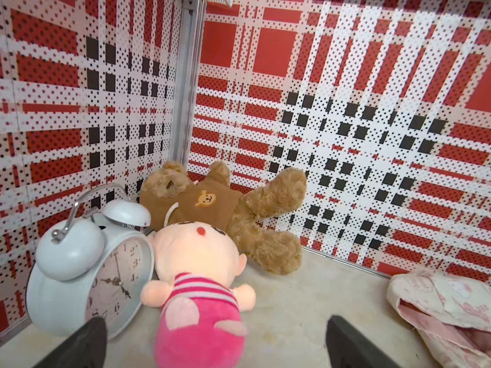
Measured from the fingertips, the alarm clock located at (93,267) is fourteen centimetres away.
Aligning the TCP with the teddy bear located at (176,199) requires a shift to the left.
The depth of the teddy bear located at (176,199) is thirty-nine centimetres.
